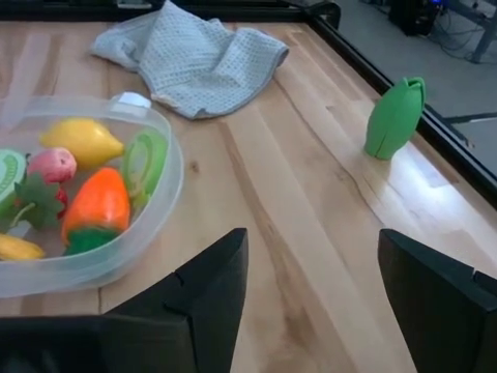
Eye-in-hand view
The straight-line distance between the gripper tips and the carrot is 0.177 m.
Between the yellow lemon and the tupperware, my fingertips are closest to the yellow lemon.
